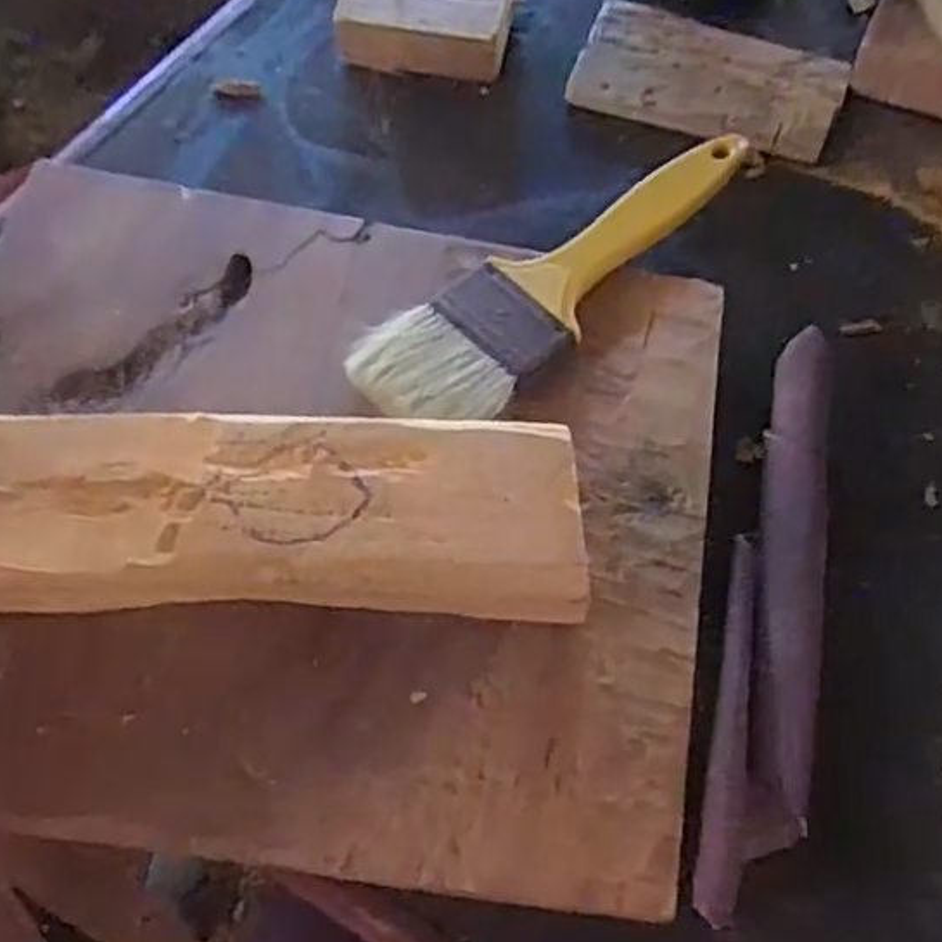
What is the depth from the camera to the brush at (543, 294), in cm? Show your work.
Opposite edges: (353, 385), (752, 151)
Real span parallel to the image plane ≈ 16.2 cm
Apparent span = √((752 − 353)² + (385 − 151)²) = 463 px
Focal length ≈ 990 px
Depth = focal length × real span ÷ apparent span = 990 × 16.2 ÷ 463 = 34.6 cm
